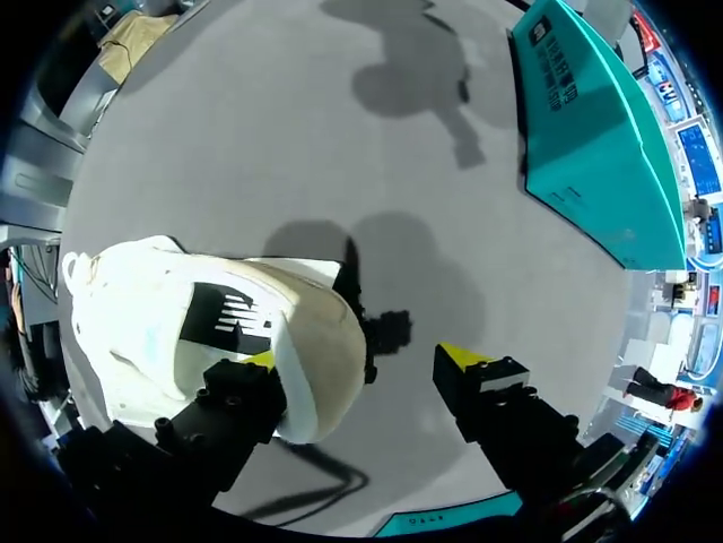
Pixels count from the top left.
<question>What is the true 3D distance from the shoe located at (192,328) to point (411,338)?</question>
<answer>16.2 cm</answer>
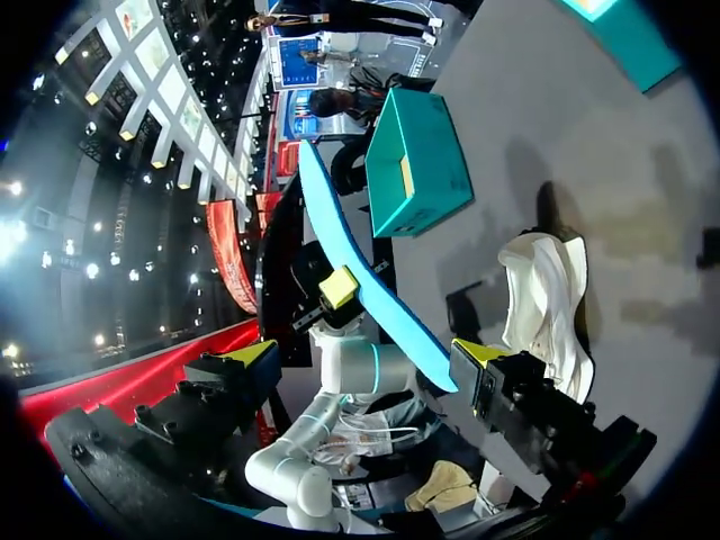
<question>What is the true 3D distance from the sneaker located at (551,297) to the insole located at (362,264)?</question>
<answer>20.5 cm</answer>
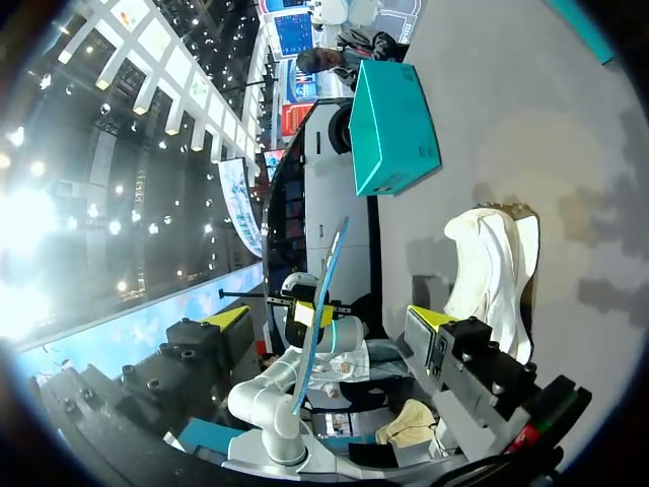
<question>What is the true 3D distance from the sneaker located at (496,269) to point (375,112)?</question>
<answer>37.9 cm</answer>
